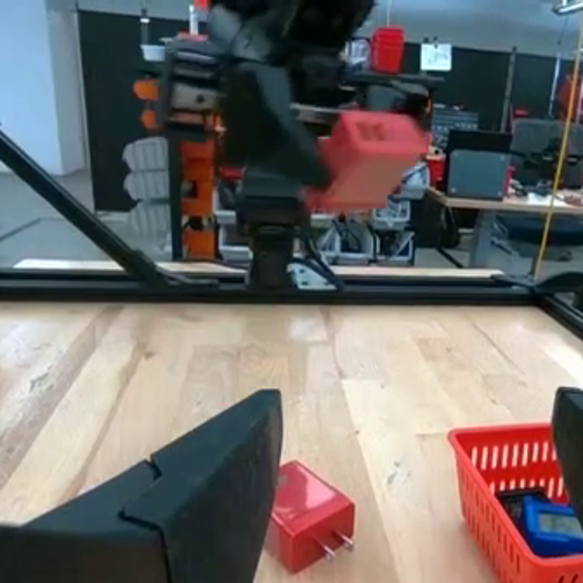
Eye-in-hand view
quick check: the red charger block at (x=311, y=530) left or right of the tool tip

left

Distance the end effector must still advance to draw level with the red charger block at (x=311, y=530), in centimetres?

Something like 15 centimetres.

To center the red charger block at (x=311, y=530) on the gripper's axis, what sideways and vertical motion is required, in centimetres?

It's 4 centimetres to the left and 16 centimetres down.

